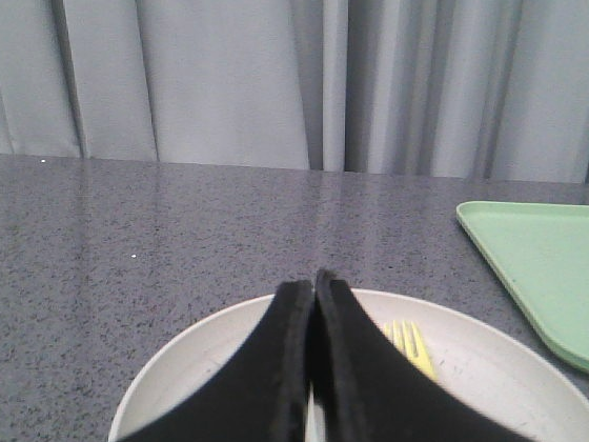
In terms of distance to the camera, which is greater: the spot at (66, 65) or the spot at (304, 382)? -> the spot at (66, 65)
In terms of distance to the camera, which is greater: the spot at (308, 364) or the spot at (504, 115)? -> the spot at (504, 115)
In terms of distance to the camera, which is greater: the spot at (502, 258) or the spot at (40, 423)? -> the spot at (502, 258)
Please report the distance between the lens and the spot at (460, 417). (Unit: centimetres) No need to be exact. -> 7 cm
